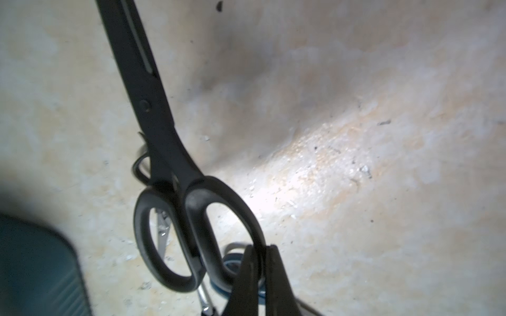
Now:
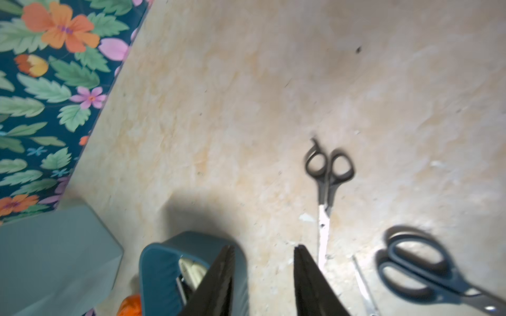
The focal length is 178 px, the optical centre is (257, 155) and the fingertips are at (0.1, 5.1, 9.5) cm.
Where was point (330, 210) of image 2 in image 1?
[168, 217]
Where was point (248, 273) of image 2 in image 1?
[79, 262]
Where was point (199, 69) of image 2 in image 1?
out of view
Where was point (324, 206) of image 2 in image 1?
[162, 214]
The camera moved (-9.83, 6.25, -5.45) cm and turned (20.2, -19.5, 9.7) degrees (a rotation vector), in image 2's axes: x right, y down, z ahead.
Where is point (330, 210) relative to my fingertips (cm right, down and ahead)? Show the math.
Match in image 1: (168, 217)
Lens distortion: small
With the camera's turn undone = (168, 217) rotated by (-20.2, 19.5, -9.7) degrees = (242, 301)
Parallax in y = 301 - 210 = 91 px
Pixels from centre = 301 - 155 = 146 px
Depth = (focal length × move down - pixels from centre × move ahead) / parallax = (178 × 6.25 - 146 × (-5.45)) / 91 = (1112.5 - (-795.7)) / 91 = 1908.2 / 91 = 21.0 cm
Right of the camera ≈ 8.6 cm
Down from the camera ≈ 6.0 cm
From the fingertips = (right, down, depth) - fingertips = (8.6, 6.0, 21.0) - (0.1, 5.1, 9.5) = (8.5, 0.9, 11.5) cm
Between the fingers? no
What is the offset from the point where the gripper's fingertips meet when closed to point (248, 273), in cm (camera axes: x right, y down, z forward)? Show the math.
Match in image 1: (79, 262)
Lens distortion: small
With the camera's turn undone = (79, 262) rotated by (-20.2, 19.5, -9.7) degrees = (162, 356)
Parallax in x = 162 - 248 = -86 px
Pixels from centre = 162 - 257 = -95 px
Depth = (focal length × move right - pixels from centre × move ahead) / parallax = (178 × (-9.83) - (-95) × (-5.45)) / (-86) = (-1749.74 - 517.75) / (-86) = -2267.49 / (-86) = 26.4 cm
Right of the camera ≈ -1.4 cm
Down from the camera ≈ 16.4 cm
From the fingertips = (right, down, depth) - fingertips = (-1.4, 16.4, 26.4) - (0.1, 5.1, 9.5) = (-1.5, 11.3, 16.9) cm
Between the fingers? no
